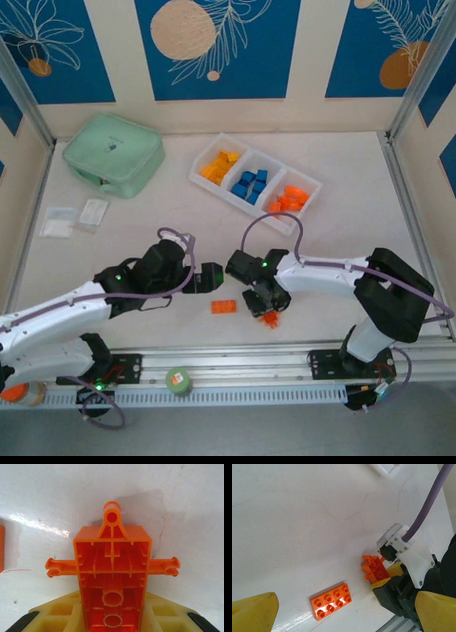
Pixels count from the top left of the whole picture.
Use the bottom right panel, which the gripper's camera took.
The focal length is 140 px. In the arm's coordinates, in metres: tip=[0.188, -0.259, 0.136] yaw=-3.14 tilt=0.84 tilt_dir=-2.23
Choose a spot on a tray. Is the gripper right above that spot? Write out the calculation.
Tray: at (386, 469)
Where the gripper would land: (297, 586)
Gap right in the picture ≈ 0.155 m
Gap up in the picture ≈ 0.225 m
Picture right, in the arm's axes = (cos(yaw), sin(yaw)) = (cos(-3.14), sin(-3.14)) = (-1.000, -0.002)
Picture up, in the arm's axes = (-sin(yaw), cos(yaw)) = (0.002, -1.000)
Move = gap right × picture right + gap up × picture up = 0.155 × (-1.000, -0.002) + 0.225 × (0.002, -1.000) = (-0.155, -0.225) m
New position = tip + move = (0.188, -0.259) + (-0.155, -0.225) = (0.033, -0.484) m
Distance to move = √((-0.155)² + (-0.225)²) = 0.273 m
Lined up (within 0.02 m)? 0.273 ≥ 0.02, so no
